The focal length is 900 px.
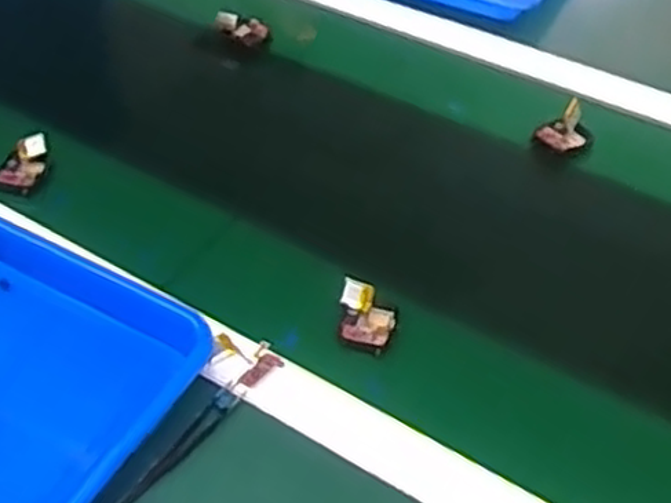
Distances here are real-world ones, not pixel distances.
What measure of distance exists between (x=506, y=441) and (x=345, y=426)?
4.86 inches

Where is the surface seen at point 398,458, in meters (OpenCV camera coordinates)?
(0.038, 0.128, 0.558)

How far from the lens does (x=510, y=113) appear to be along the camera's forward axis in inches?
30.61

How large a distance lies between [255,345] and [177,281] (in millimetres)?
82

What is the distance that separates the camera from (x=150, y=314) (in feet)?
1.873

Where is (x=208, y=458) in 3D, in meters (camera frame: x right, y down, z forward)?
(-0.080, 0.129, 0.556)

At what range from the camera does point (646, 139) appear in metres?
0.763

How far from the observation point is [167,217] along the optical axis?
27.40 inches

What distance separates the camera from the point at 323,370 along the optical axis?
0.610m

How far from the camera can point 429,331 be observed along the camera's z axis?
626mm

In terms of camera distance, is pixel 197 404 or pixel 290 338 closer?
pixel 197 404

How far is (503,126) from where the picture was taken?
77.6 centimetres

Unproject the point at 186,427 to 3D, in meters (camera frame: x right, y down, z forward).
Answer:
(-0.091, 0.107, 0.539)

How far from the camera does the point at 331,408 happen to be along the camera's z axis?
57.4 centimetres

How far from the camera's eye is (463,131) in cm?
80.4

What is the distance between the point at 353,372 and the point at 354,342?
2.1cm

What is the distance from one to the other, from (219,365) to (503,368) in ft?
0.643

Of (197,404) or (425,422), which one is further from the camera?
(425,422)

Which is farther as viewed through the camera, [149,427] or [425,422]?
[425,422]

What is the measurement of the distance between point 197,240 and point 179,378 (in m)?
0.155

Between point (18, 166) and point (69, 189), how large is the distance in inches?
1.74
